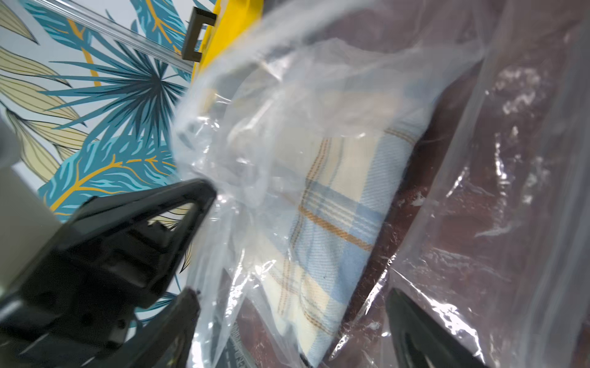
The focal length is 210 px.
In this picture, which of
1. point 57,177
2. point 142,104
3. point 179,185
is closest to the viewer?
point 179,185

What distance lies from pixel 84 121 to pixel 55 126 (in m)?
0.059

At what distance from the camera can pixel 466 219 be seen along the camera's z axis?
0.615ft

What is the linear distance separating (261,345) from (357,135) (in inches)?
15.96

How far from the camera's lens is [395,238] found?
0.234 meters

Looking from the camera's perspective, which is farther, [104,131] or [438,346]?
[104,131]

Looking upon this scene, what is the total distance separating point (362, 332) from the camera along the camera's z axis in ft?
0.802

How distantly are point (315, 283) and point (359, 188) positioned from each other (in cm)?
10.2

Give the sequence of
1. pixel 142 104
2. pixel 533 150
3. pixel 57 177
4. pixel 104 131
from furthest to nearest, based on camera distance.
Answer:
pixel 142 104 > pixel 104 131 > pixel 57 177 > pixel 533 150

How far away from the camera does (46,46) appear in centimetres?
55.7

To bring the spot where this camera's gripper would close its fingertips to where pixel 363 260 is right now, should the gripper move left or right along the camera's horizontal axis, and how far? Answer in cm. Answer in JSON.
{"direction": "right", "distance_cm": 7.1}

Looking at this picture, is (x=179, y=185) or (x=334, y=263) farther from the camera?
(x=334, y=263)

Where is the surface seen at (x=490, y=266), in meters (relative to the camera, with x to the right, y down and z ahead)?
(0.164, 0.065, 0.169)

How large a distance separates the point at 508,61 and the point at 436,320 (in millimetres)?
227

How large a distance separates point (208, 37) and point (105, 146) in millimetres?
449

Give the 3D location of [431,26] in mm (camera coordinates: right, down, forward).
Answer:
(167, -170, 244)

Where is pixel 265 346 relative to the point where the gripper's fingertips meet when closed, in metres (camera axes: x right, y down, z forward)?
(-0.047, 0.238, 0.292)

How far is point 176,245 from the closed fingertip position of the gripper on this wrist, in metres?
0.093

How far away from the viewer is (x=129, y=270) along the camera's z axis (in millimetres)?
129

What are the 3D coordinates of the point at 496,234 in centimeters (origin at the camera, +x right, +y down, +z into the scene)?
(17.0, 4.1, 17.0)

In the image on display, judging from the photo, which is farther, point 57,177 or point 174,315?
point 57,177

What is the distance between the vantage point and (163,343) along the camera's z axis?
0.072 meters

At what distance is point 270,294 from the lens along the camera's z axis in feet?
0.859

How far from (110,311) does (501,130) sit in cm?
31.6

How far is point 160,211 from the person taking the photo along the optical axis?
0.132 metres

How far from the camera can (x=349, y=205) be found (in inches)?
7.94

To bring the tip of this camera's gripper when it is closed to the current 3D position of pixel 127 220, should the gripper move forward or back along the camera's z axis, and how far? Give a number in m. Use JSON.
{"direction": "forward", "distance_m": 0.026}
